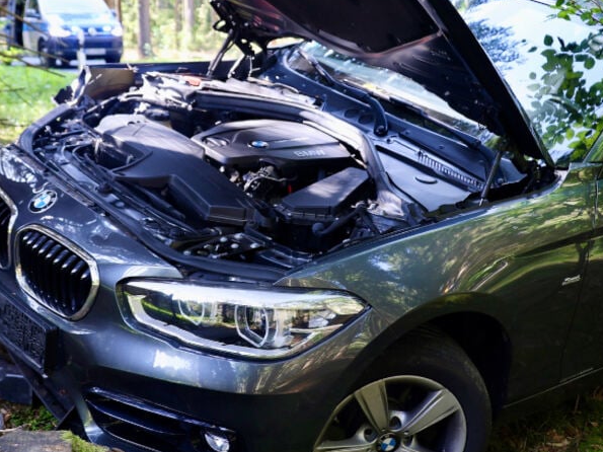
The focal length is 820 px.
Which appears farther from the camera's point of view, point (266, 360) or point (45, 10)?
point (45, 10)

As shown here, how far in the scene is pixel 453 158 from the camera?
3363mm

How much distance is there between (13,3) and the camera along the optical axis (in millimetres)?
18848

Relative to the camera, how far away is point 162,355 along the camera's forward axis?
2405 millimetres

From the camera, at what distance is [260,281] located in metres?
2.46

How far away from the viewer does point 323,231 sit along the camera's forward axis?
2983mm

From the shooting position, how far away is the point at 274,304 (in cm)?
239

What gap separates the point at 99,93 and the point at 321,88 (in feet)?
3.94

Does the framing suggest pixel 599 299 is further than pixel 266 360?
Yes

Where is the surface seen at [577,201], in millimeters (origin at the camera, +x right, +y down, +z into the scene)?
(998, -89, 3045)

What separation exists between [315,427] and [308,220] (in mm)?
867

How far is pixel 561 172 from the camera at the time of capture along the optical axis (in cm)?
308

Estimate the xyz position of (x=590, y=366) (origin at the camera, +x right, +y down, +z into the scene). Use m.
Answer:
(1.14, 0.56, 3.30)

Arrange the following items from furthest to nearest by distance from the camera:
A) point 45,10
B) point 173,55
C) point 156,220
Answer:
point 173,55
point 45,10
point 156,220

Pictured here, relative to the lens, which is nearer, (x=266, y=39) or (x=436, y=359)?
(x=436, y=359)

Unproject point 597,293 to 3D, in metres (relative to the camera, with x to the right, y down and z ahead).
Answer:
(1.11, 0.25, 3.15)

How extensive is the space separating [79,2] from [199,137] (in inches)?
647

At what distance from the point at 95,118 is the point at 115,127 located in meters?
0.45

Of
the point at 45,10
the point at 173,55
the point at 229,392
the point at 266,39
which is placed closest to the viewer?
the point at 229,392

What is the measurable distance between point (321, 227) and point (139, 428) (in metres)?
0.99

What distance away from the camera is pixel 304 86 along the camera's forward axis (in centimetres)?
414

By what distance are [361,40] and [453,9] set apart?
646mm

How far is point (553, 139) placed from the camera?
3.19 m
